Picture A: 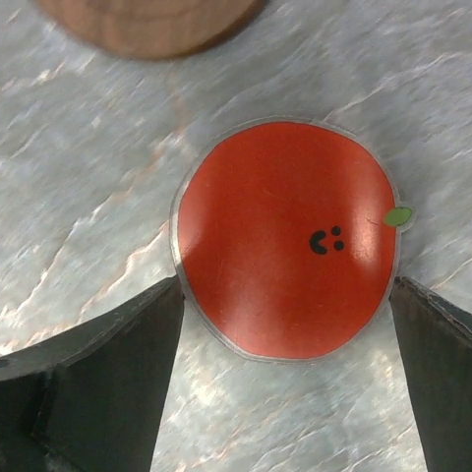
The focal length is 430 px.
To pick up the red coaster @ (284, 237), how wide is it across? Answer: about 8.2 cm
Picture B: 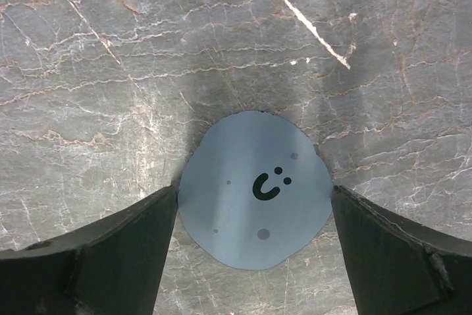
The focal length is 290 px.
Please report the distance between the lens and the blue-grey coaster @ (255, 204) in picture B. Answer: about 15.5 cm
